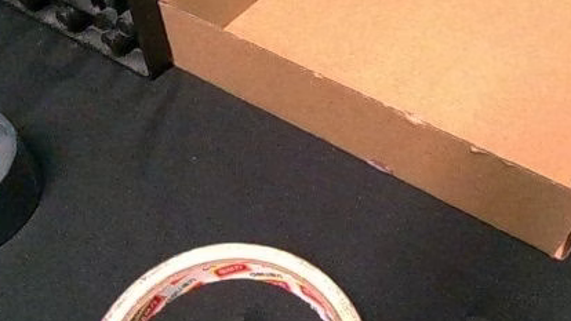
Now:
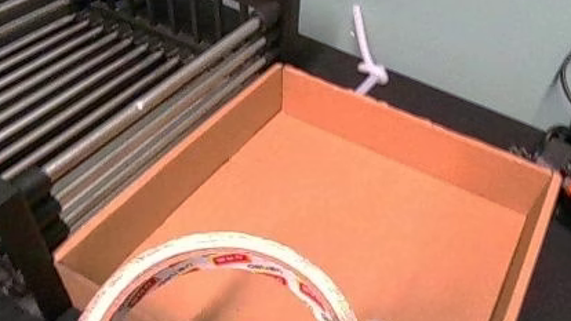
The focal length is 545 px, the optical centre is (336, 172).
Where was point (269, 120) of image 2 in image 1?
out of view
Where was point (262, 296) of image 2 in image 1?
[370, 62]
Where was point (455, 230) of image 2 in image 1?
out of view
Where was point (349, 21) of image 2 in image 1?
out of view
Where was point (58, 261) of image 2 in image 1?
[163, 0]
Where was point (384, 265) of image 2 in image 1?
[497, 39]
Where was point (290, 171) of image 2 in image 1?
out of view
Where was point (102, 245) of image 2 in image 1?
[204, 0]
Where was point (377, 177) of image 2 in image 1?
out of view
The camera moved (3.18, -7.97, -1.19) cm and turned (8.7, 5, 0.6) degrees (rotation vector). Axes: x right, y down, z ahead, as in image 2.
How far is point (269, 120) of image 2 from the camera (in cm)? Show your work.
Match in image 1: out of view, so can't triangulate
Estimated depth ≈ 39.3 cm
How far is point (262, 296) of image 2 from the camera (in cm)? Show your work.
Match in image 1: (370, 62)
Lens distortion: small
With the camera's turn undone = (370, 62) rotated by (-8.7, -5, -0.6) degrees = (321, 146)
Shift in y = 146 - 296 = -150 px
Pixels from centre = 146 - 172 = -26 px
Depth = (focal length · move down - pixels from centre · move ahead) / shift = (545 · (-7.97) - (-26) · (-1.19)) / (-150) = (-4343.65 - 30.94) / (-150) = -4374.59 / (-150) = 29.2 cm
